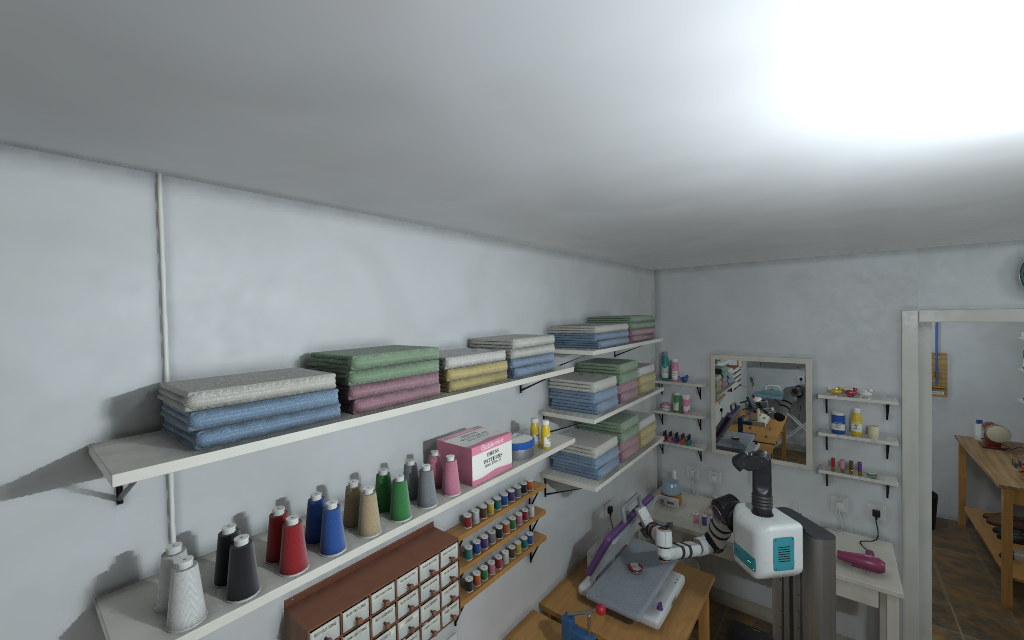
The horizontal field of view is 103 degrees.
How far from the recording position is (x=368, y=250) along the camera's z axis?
49.49 inches

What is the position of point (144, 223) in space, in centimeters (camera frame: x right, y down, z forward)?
(-76.6, -20.1, 85.1)

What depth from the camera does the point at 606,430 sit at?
82.87 inches

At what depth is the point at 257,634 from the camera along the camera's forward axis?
1.013 metres

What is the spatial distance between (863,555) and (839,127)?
2491 millimetres

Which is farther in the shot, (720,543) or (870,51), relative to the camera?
(720,543)

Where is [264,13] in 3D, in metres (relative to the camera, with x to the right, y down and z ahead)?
(-0.252, -0.312, 0.415)

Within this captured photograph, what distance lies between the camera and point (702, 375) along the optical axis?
118.65 inches

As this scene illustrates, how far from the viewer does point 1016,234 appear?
1891mm

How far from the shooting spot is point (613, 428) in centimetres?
208.4

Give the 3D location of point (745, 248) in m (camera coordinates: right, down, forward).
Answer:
(1.232, -0.377, 2.156)

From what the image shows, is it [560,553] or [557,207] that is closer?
[557,207]

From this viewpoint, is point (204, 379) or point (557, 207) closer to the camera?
point (204, 379)

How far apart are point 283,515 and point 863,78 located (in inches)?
50.84

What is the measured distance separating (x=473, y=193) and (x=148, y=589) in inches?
43.02

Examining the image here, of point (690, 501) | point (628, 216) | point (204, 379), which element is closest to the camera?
point (204, 379)

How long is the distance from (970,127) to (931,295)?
7.111 feet

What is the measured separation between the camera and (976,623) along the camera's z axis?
2.742 metres

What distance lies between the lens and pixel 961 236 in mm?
1914

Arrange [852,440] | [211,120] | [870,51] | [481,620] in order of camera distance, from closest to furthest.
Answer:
[870,51]
[211,120]
[481,620]
[852,440]

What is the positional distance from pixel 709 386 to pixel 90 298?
3.194m

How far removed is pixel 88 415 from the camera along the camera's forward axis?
2.580 feet

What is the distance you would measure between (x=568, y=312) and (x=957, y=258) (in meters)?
2.113
